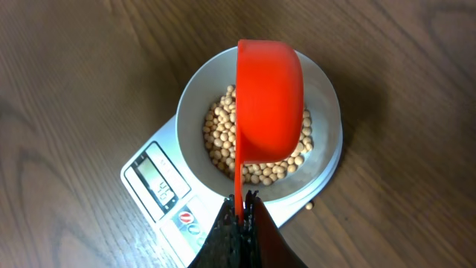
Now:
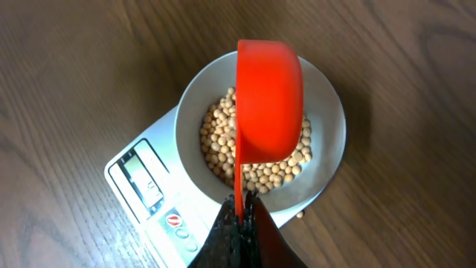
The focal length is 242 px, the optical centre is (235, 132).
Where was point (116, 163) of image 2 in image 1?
[130, 166]
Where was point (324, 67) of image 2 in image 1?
[324, 58]
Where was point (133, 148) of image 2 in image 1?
[145, 151]
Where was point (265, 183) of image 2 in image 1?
[268, 175]
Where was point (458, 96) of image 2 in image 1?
[470, 73]
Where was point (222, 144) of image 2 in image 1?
[224, 140]
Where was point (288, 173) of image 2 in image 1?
[290, 164]
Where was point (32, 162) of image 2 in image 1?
[58, 171]
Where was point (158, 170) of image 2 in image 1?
[169, 170]
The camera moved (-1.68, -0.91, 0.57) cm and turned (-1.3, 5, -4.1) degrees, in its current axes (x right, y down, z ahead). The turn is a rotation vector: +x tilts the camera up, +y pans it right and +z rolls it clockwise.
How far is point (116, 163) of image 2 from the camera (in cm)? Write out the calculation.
In image 1: (130, 166)
Lens distortion: small
Without the rotation = (130, 166) rotated by (1.3, -5, 4.1) degrees = (102, 153)
Disparity in x = 102 - 116 = -14 px
Pixels from centre = 102 - 235 = -133 px
Depth = (focal length * move right - pixels from centre * move ahead) / disparity = (242 * (-1.68) - (-133) * 0.57) / (-14) = (-406.56 - (-75.81)) / (-14) = -330.75 / (-14) = 23.6 cm
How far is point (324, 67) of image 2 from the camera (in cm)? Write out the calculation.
In image 1: (324, 58)
Lens distortion: small
Without the rotation = (324, 58) rotated by (1.3, -5, 4.1) degrees = (306, 60)
Disparity in x = 306 - 324 = -18 px
Pixels from centre = 306 - 235 = 71 px
Depth = (focal length * move right - pixels from centre * move ahead) / disparity = (242 * (-1.68) - 71 * 0.57) / (-18) = (-406.56 - 40.47) / (-18) = -447.03 / (-18) = 24.8 cm
